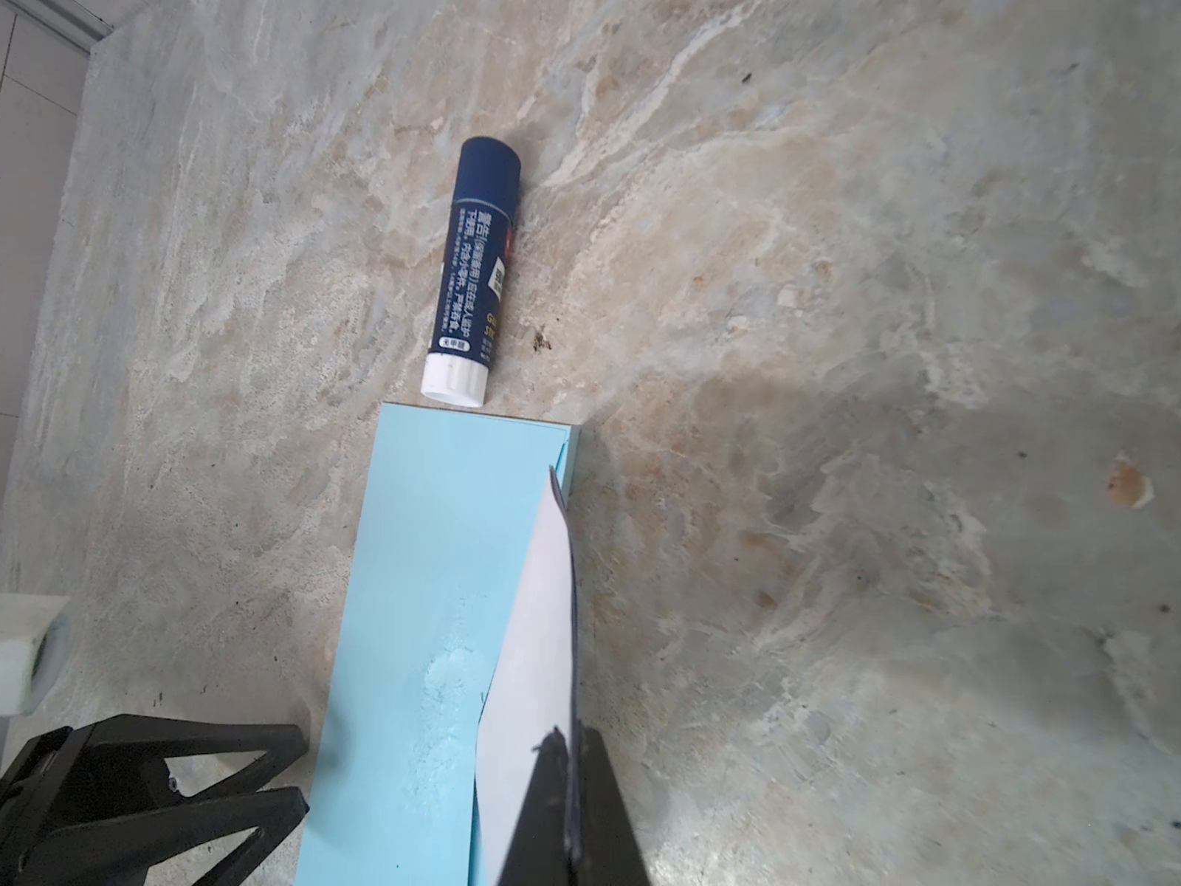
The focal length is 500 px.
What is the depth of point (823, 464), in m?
0.15
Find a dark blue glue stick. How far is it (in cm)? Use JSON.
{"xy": [486, 179], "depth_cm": 19.6}
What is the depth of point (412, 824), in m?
0.21
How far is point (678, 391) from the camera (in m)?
0.17
